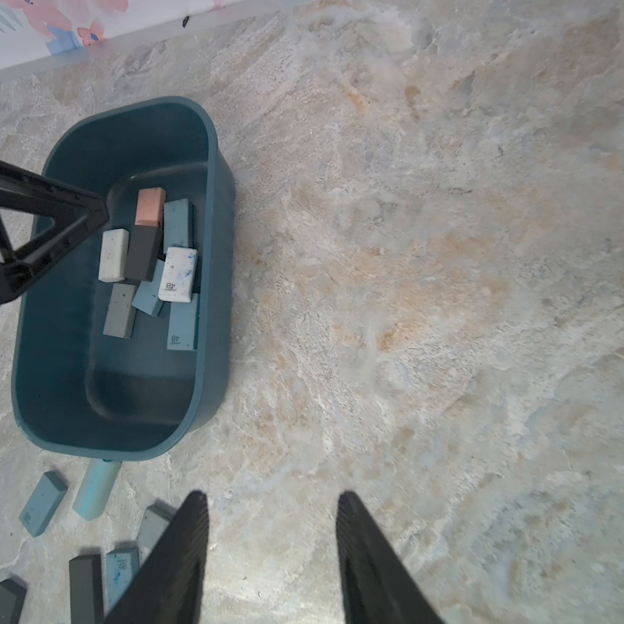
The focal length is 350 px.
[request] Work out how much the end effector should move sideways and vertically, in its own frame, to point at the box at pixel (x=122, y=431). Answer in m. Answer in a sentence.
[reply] Aligning the claw with the box at pixel (x=122, y=431) in the gripper frame takes 0.122 meters to the left and 0.115 meters down.
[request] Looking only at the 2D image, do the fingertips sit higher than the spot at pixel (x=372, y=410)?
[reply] No.
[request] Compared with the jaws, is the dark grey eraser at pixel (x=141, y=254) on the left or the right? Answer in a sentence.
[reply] Measured against the claw, the dark grey eraser at pixel (x=141, y=254) lies left.
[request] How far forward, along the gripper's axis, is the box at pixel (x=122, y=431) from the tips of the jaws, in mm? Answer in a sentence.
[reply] In the pointing direction, the distance still to close between the jaws and the box at pixel (x=122, y=431) is 145 millimeters.
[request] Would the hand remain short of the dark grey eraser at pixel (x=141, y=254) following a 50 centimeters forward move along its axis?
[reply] no
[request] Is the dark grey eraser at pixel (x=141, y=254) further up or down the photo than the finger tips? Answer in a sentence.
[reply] In the photo, the dark grey eraser at pixel (x=141, y=254) appears further up.
